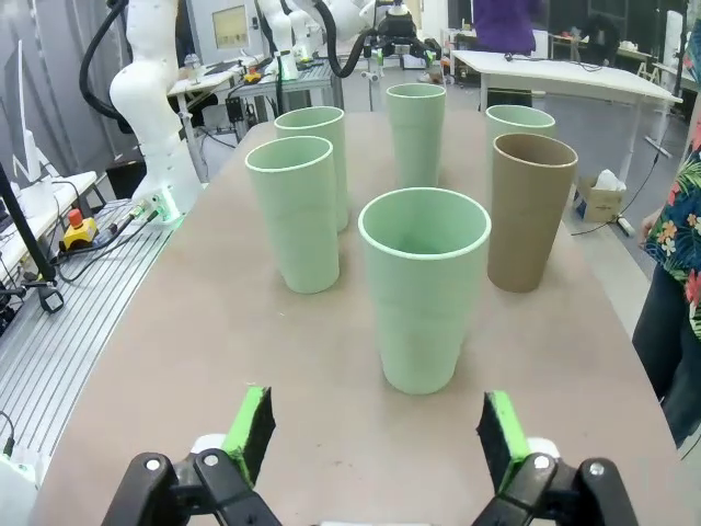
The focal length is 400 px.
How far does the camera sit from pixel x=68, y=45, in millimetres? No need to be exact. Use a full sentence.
Relative to the camera, pixel x=68, y=45 sits at a depth of 3041 mm.
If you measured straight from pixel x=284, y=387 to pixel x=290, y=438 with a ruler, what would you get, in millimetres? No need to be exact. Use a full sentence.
Measured in 3D, the distance from pixel x=284, y=387 to pixel x=290, y=438 is 56 mm.
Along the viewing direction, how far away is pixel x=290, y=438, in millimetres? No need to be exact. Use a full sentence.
Pixel x=290, y=438 is at a depth of 310 mm.
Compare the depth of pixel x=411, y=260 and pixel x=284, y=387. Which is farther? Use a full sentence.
Measured from the camera, the farther of pixel x=411, y=260 and pixel x=284, y=387 is pixel x=284, y=387.
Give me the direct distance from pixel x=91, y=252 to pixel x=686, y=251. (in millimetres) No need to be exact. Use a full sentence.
The estimated distance from pixel x=686, y=251 to pixel x=91, y=252 is 1254 mm.
